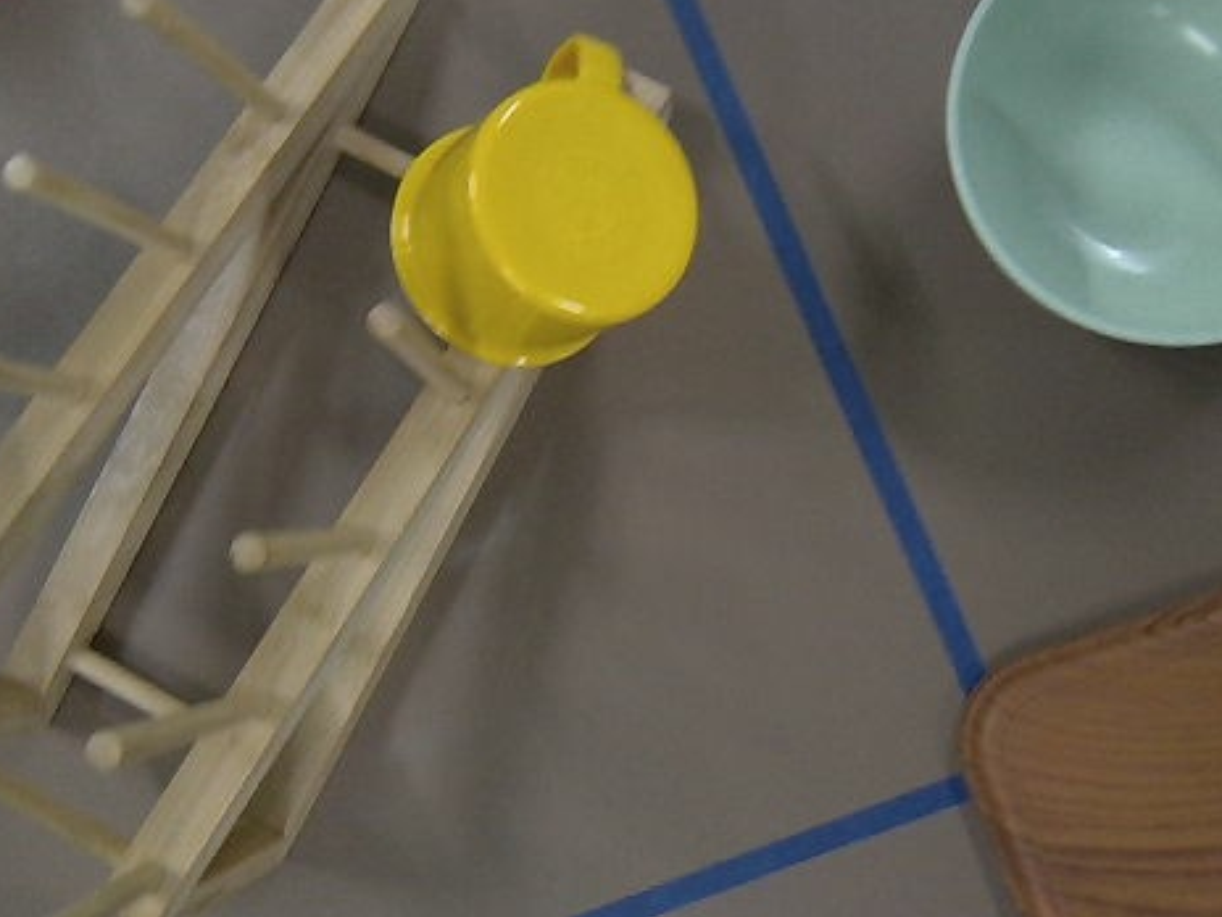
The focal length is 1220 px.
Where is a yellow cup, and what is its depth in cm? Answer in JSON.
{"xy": [546, 204], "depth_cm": 32.1}
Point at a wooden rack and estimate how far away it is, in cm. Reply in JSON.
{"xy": [319, 639], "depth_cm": 36.2}
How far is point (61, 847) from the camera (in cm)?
45.0
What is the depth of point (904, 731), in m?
0.419
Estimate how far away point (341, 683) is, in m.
0.422
